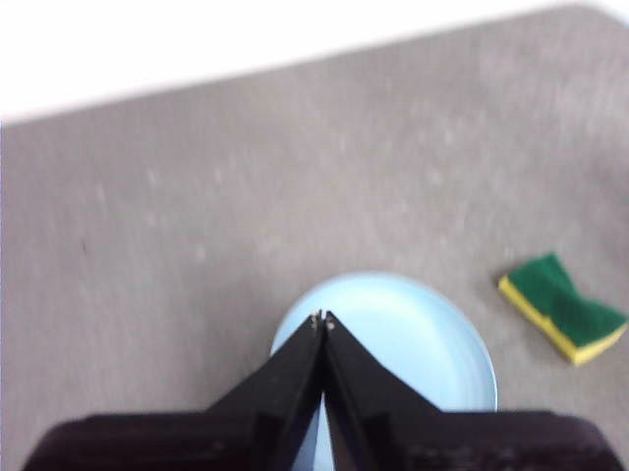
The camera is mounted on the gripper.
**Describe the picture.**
A black gripper is over a pale blue plate on a grey-brown speckled surface, with a green and yellow sponge to the right.

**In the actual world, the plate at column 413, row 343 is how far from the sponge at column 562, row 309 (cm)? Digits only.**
15.0

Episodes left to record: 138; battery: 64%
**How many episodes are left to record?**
There are 138 episodes left to record.

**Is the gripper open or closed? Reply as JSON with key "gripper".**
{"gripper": "closed"}

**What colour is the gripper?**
Black

